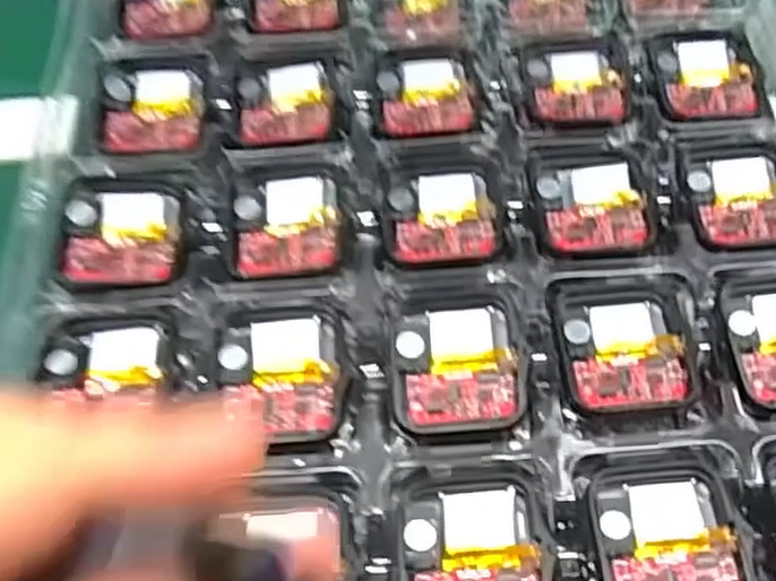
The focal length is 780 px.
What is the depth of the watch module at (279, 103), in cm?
27.3
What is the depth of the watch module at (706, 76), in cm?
27.8
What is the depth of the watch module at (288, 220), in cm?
24.5
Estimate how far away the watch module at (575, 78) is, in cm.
27.7
